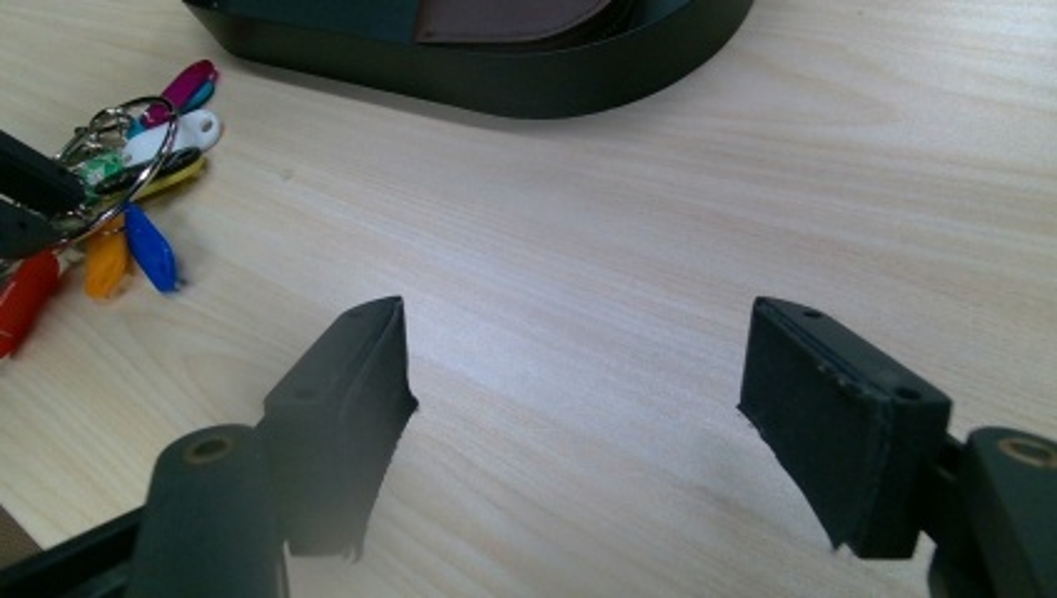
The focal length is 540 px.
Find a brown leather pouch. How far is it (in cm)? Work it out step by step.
Location: (512, 26)
Endpoints: (417, 24), (624, 24)
Apparent span = 624 - 417 = 207 px
Actual span ≈ 7.7 cm
Distance from the camera = focal length · actual span / apparent span = 540 · 7.7 / 207 = 20.1 cm
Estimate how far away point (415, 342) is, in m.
0.17
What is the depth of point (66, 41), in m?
0.32
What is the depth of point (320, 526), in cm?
7.2
